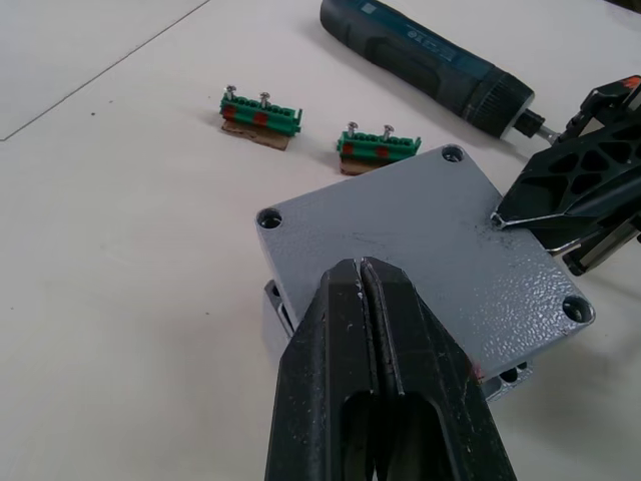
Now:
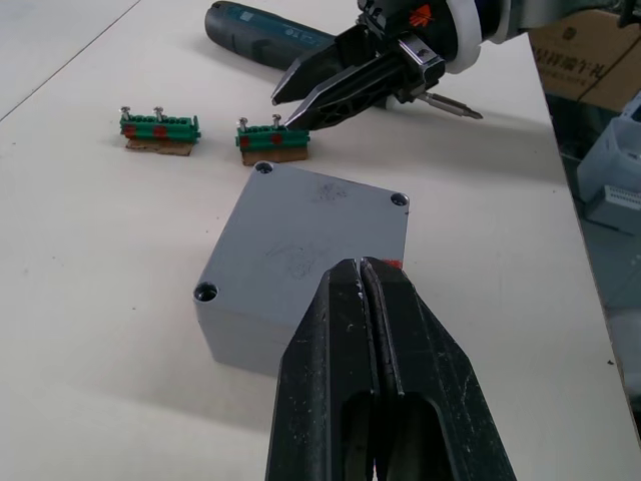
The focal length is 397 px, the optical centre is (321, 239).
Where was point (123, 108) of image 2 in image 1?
[229, 87]
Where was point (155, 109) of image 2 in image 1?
[262, 95]
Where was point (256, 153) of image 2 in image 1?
[357, 163]
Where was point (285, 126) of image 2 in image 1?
[395, 140]
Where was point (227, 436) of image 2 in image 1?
hidden
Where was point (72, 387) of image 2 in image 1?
[132, 388]
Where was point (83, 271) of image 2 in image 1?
[160, 257]
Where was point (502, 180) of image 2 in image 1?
hidden
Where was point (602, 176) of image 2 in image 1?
out of view
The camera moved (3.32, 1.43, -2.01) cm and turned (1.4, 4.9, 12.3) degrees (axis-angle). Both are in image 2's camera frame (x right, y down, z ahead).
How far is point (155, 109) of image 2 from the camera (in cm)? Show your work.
Same point in image 1: (262, 95)
Lens distortion: small
Corrected for the turn = (262, 95) rotated by (-1.4, -4.9, -12.3) degrees = (199, 123)
Shift in x = 199 − 155 = 44 px
Pixels from centre = 199 − 321 = -122 px
Depth = (focal length × move right − pixels from centre × move ahead) / shift = (397 × 3.32 − (-122) × (-2.01)) / 44 = (1318.04 − 245.22) / 44 = 1072.82 / 44 = 24.4 cm
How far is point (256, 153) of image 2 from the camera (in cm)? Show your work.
Same point in image 1: (357, 163)
Lens distortion: small
Corrected for the turn = (357, 163) rotated by (-1.4, -4.9, -12.3) degrees = (307, 171)
Shift in x = 307 − 256 = 51 px
Pixels from centre = 307 − 321 = -14 px
Depth = (focal length × move right − pixels from centre × move ahead) / shift = (397 × 3.32 − (-14) × (-2.01)) / 51 = (1318.04 − 28.14) / 51 = 1289.9 / 51 = 25.3 cm
